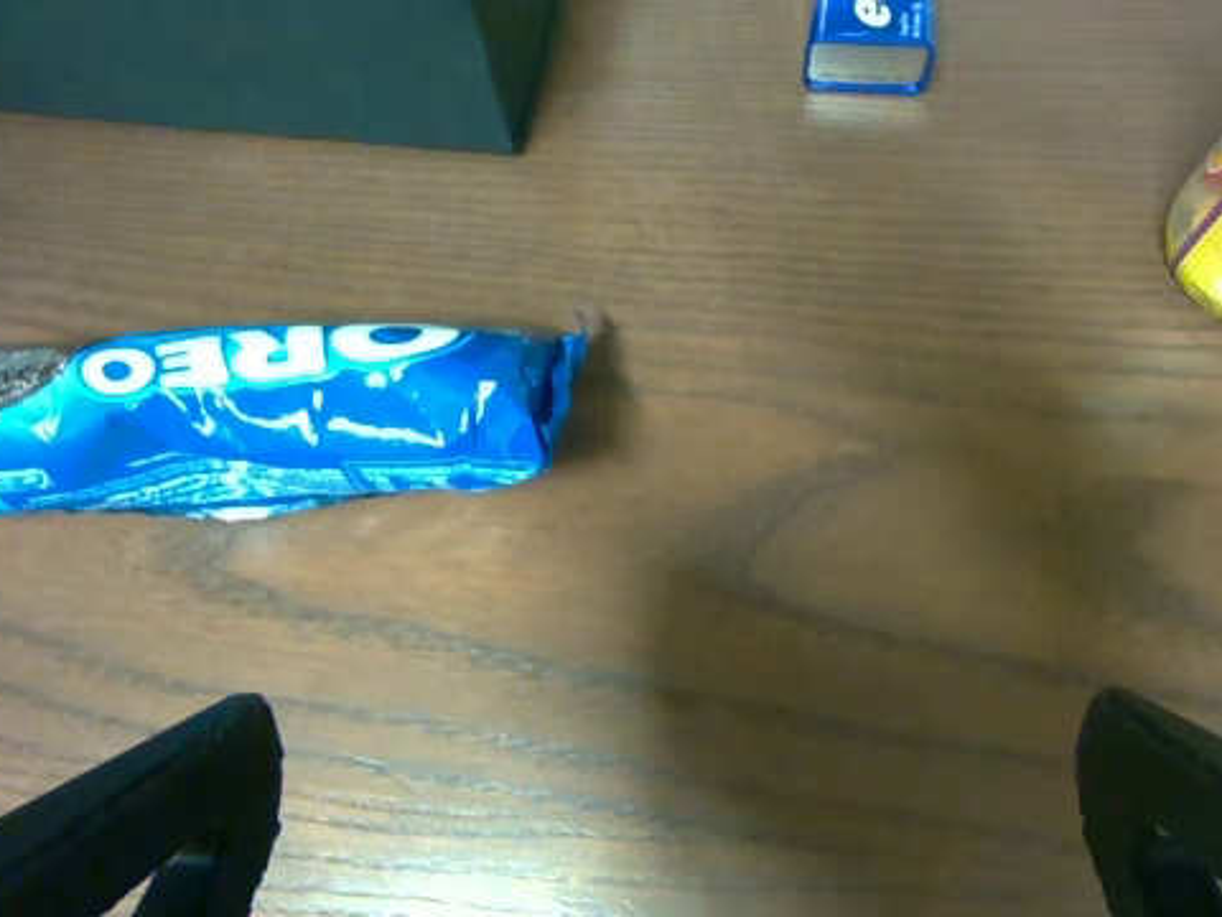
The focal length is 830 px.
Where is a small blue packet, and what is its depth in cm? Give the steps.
Location: (871, 42)
Edge pixels: (808, 48), (935, 48)
Size in the image = 935 − 808 = 127 px
Real size ≈ 3.8 cm
Depth = focal length × real size / size in the image = 830 × 3.8 / 127 = 24.8 cm
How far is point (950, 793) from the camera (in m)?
0.19
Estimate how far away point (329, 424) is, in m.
0.18
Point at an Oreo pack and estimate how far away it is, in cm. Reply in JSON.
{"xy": [204, 419], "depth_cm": 18.3}
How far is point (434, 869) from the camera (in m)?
0.19
